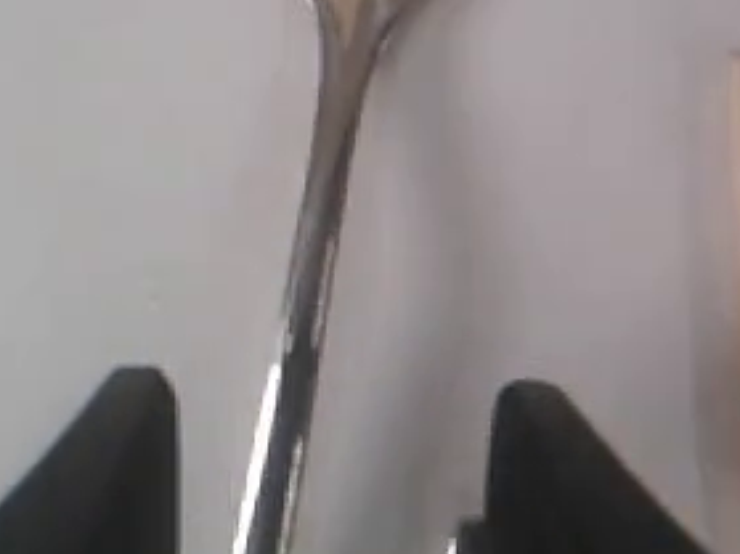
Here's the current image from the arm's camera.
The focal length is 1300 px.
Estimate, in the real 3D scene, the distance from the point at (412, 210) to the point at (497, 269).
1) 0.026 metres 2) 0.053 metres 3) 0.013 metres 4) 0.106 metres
3
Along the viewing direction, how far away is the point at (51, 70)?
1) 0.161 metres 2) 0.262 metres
1
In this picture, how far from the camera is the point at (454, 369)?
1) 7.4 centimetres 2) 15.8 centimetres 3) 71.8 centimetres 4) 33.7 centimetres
2
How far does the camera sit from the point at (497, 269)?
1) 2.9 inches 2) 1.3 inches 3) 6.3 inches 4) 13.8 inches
3
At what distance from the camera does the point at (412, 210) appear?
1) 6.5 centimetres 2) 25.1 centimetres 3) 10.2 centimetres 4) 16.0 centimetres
4
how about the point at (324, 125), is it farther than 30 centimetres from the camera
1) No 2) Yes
1
